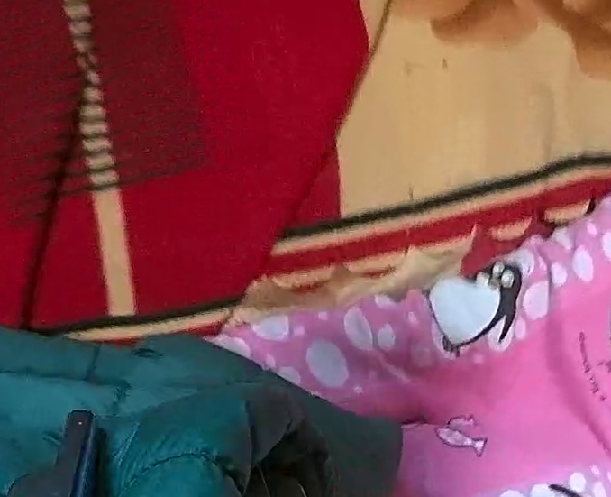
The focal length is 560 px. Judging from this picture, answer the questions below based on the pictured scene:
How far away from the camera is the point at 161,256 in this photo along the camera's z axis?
25.3 centimetres

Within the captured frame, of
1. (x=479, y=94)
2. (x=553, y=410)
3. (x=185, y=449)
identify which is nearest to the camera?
(x=185, y=449)

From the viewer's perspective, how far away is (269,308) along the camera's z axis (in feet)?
0.87

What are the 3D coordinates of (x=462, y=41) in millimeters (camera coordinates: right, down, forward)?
(85, -103, 263)

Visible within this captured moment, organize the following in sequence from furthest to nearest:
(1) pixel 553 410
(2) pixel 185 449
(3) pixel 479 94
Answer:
(3) pixel 479 94, (1) pixel 553 410, (2) pixel 185 449

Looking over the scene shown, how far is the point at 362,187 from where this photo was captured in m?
0.26

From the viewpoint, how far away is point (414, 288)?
26.4 centimetres

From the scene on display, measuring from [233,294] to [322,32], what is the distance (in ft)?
0.43

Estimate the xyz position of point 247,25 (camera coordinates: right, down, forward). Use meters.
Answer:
(-0.022, -0.101, 0.239)

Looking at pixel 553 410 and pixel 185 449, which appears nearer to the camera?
pixel 185 449

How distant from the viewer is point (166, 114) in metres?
0.24

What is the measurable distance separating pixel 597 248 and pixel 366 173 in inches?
4.65

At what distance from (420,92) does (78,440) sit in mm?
224

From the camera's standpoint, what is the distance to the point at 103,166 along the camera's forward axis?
0.788ft

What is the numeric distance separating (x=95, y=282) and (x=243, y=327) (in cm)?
7.4

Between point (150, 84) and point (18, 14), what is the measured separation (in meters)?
0.07

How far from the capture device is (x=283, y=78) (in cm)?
24.7

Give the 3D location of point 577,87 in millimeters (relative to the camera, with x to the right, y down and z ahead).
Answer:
(152, -86, 268)

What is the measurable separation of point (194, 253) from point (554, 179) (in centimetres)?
18.8

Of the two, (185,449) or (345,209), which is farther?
(345,209)

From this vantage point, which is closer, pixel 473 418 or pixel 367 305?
pixel 473 418

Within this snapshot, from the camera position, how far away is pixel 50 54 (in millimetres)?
225

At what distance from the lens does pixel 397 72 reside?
0.26m
